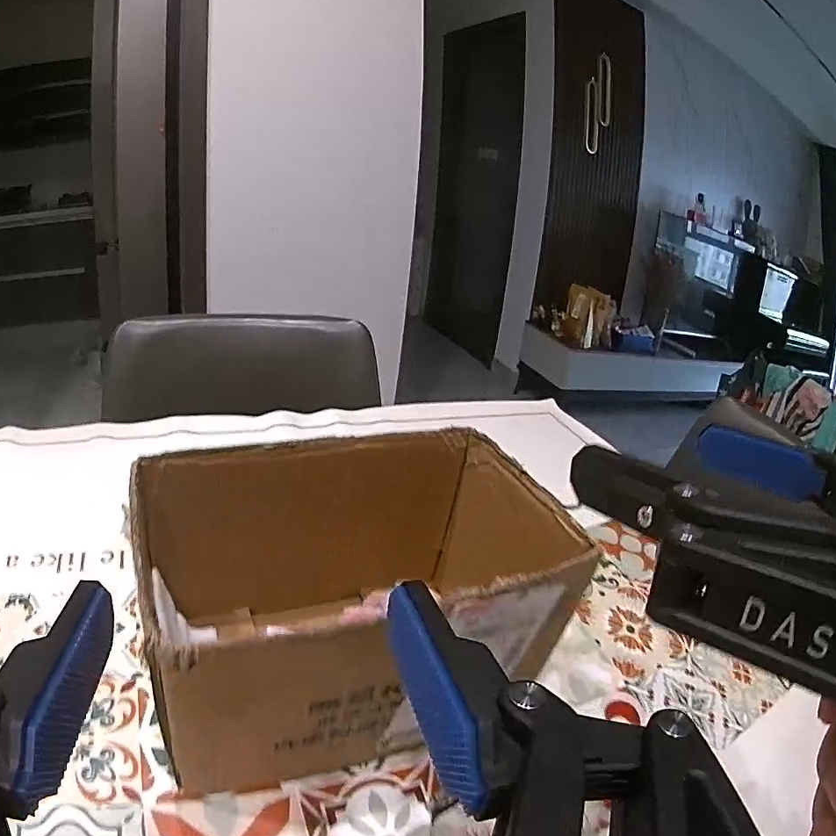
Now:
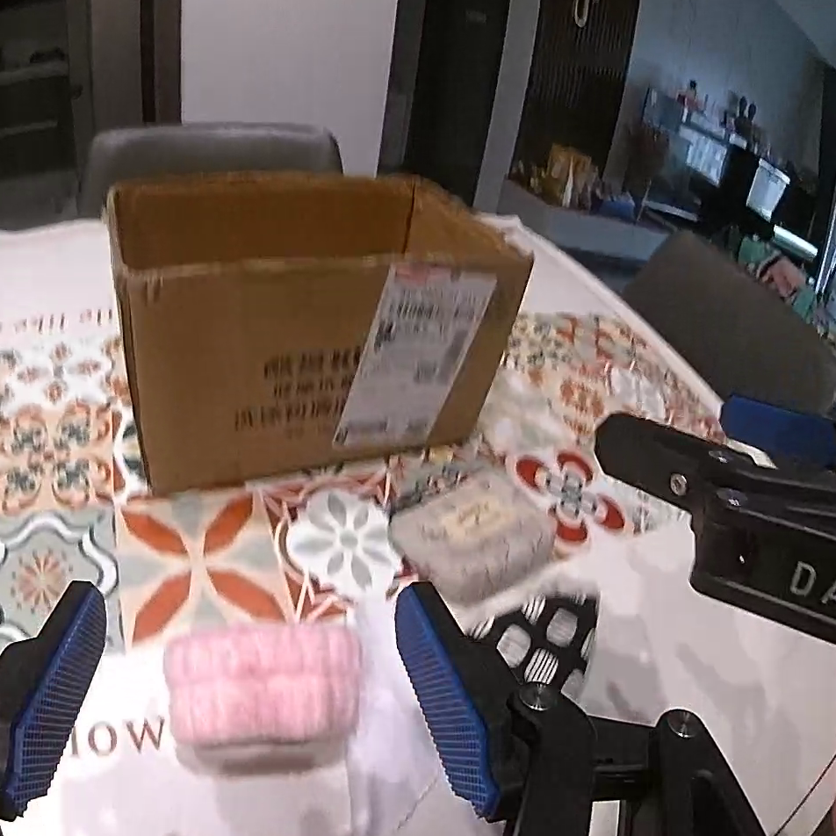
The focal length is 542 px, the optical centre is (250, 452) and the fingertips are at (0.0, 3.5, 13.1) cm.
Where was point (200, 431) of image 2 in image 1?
[237, 757]
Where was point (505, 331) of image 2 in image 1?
[565, 622]
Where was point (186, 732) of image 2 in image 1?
out of view
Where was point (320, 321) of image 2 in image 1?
[372, 665]
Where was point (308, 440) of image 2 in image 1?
[351, 748]
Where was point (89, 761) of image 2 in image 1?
out of view
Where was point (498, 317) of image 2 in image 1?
[561, 613]
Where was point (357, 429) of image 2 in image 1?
[402, 735]
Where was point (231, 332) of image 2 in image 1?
[273, 686]
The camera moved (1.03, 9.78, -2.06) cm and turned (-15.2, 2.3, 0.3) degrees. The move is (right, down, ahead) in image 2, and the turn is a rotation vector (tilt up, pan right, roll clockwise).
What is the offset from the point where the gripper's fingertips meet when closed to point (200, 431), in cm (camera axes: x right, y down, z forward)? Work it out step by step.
In image 1: (237, 757)
Lens distortion: too large to triangulate
Estimated depth ≈ 29.7 cm
Right of the camera = (x - centre x) × depth / focal length = (200 - 250) × 29.7 / 542 = -2.7 cm
Down from the camera = (y - centre y) × depth / focal length = (431 - 452) × 29.7 / 542 = -1.2 cm
Offset = (right, down, depth) - fingertips = (-2.7, -1.2, 29.7) - (0.0, 3.5, 13.1) = (-2.7, -4.7, 16.6) cm
Between the fingers? no
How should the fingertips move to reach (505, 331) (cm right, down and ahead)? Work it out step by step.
In image 1: (565, 622)
Lens distortion: too large to triangulate
Estimated depth ≈ 30.1 cm
Right of the camera ≈ 15.7 cm
Down from the camera ≈ -7.5 cm
Offset = (right, down, depth) - fingertips = (15.7, -7.5, 30.1) - (0.0, 3.5, 13.1) = (15.7, -11.0, 17.0) cm
Between the fingers? no
